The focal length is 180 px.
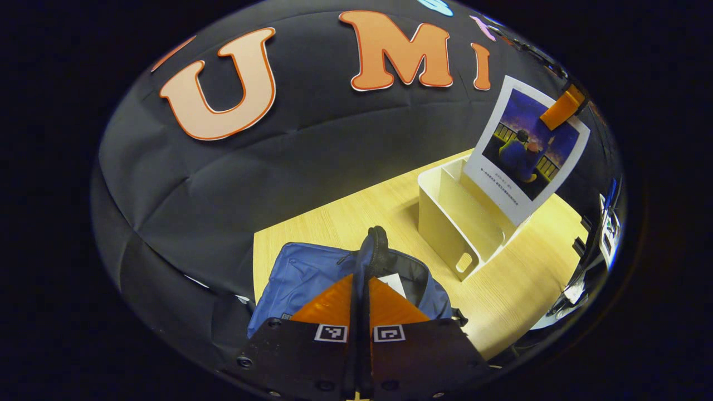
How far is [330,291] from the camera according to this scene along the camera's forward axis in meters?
0.112

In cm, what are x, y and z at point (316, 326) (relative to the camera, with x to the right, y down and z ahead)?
(-1.8, 6.5, 6.4)

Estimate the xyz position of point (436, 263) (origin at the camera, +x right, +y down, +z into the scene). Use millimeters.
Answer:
(207, 169, 391)

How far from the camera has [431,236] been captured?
1.333 ft

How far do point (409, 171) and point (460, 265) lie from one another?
443 mm

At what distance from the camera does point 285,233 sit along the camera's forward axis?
0.580 m

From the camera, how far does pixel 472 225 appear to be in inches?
14.10

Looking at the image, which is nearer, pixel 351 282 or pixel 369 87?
pixel 351 282

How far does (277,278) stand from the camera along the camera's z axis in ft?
1.095

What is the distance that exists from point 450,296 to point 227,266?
29.31 inches

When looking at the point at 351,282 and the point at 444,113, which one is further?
the point at 444,113

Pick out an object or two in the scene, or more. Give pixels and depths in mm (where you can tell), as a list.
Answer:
- white-edged book (396, 283)
- bookshelf (454, 223)
- wooden table (345, 211): 595 mm
- blue schoolbag (312, 273): 348 mm
- bag (374, 245)

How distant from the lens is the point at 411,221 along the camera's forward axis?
0.512 metres

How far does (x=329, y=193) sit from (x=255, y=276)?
0.406 metres

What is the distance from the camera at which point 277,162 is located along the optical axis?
43.9 cm

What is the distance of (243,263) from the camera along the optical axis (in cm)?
57.5

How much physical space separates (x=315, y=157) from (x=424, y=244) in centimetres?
40.7

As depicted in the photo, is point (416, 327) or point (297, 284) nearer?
point (416, 327)
